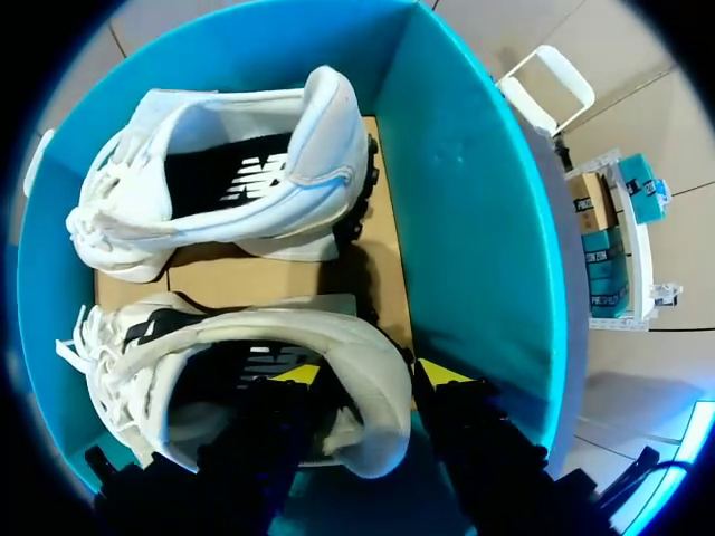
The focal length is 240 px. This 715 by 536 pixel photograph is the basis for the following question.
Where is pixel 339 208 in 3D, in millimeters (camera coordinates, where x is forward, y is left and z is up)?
(115, 17, 34)

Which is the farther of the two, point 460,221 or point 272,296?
point 272,296

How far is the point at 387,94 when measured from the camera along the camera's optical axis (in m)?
0.153

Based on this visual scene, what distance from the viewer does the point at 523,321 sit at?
7.3 cm

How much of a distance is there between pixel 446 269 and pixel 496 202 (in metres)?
0.054

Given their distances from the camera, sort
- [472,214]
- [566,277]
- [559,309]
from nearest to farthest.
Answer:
[559,309] < [472,214] < [566,277]

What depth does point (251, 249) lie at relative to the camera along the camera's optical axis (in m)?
0.156

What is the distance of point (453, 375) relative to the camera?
9.9cm

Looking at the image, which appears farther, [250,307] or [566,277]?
[566,277]

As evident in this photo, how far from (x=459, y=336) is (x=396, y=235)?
4.03 inches

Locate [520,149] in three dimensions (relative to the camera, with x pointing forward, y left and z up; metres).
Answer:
(0.061, -0.051, 0.044)

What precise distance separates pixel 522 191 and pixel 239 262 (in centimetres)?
18.7

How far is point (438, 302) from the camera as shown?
0.140m

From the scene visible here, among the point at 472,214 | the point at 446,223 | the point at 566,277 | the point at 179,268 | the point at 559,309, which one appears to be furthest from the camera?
the point at 566,277

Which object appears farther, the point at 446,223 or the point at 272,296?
the point at 272,296

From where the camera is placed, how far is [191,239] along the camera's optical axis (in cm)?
8.2

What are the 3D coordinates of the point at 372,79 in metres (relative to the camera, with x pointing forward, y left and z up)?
(0.145, 0.001, 0.161)

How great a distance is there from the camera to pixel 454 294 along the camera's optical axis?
0.121 m

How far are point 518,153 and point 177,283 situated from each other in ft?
0.792

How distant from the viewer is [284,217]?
94 mm

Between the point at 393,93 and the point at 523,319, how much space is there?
175 mm

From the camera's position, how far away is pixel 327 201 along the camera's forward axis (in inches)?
4.01

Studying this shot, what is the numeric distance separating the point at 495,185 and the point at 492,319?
2.20 inches
